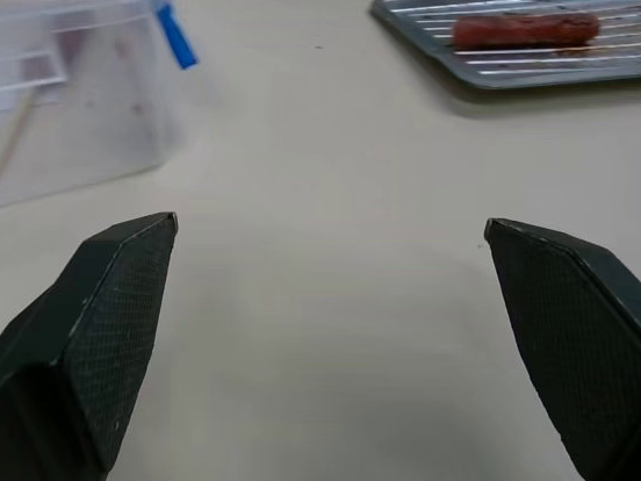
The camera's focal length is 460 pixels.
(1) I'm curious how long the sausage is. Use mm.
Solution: I'd put the sausage at 82 millimeters.
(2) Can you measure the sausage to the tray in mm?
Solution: About 70 millimeters apart.
